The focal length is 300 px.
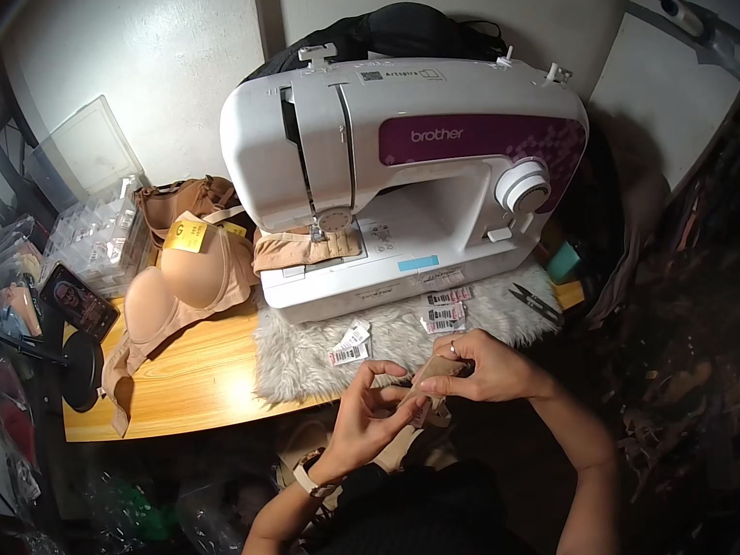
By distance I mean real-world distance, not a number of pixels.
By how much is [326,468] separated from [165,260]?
1.021 ft

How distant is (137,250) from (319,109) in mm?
421

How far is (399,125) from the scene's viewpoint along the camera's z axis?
18.5cm

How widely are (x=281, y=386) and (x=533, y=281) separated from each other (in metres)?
0.399

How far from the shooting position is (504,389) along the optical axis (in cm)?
23.2

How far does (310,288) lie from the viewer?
324 millimetres

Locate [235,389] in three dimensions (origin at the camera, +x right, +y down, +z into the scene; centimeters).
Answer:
(-18.3, 14.9, 35.3)

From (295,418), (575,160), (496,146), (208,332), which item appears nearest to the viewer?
(496,146)

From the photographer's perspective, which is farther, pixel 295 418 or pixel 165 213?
pixel 295 418

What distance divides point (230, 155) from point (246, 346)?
29.0 cm

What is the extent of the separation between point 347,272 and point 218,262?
0.158 meters

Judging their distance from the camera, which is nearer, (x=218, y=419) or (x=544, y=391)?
(x=544, y=391)

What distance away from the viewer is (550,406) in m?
0.239

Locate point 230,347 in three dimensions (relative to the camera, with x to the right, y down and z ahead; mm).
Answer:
(-199, 98, 383)

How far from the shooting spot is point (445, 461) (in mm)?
488

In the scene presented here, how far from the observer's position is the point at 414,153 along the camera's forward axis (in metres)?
0.206

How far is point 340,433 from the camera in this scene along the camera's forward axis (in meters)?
0.264

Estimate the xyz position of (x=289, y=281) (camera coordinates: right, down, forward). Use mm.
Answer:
(-91, 4, 330)

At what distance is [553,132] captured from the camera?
0.211 metres

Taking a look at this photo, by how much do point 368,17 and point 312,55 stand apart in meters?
0.165

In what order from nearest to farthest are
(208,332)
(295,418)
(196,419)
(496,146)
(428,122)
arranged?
1. (428,122)
2. (496,146)
3. (196,419)
4. (208,332)
5. (295,418)

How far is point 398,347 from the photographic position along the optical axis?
0.374m
